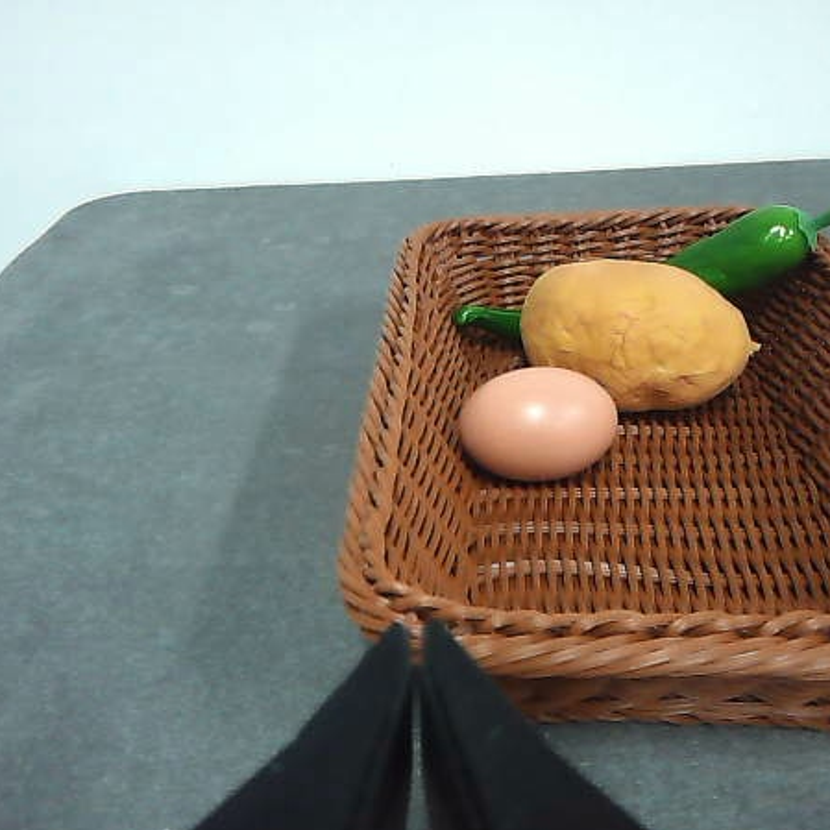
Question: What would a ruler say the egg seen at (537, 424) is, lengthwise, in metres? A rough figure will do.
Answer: 0.06

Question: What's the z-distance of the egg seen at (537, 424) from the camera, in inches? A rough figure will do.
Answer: 12

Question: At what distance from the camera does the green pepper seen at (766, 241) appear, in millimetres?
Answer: 365

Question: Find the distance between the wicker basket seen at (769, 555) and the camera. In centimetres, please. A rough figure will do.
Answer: 29

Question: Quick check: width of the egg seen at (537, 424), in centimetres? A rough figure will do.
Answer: 4

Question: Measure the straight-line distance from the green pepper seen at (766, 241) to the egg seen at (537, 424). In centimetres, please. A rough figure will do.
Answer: 15

